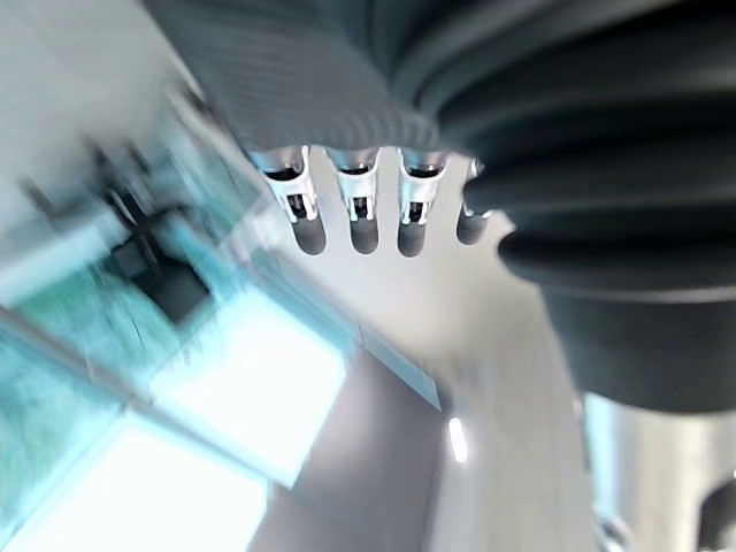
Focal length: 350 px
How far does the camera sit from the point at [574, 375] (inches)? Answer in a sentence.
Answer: From the lens, the point at [574, 375] is about 3.5 inches away.
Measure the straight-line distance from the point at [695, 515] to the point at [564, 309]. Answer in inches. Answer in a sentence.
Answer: The actual distance between the point at [695, 515] and the point at [564, 309] is close to 2.1 inches.
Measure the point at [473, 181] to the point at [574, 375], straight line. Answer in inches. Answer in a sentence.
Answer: The Euclidean distance from the point at [473, 181] to the point at [574, 375] measures 2.2 inches.
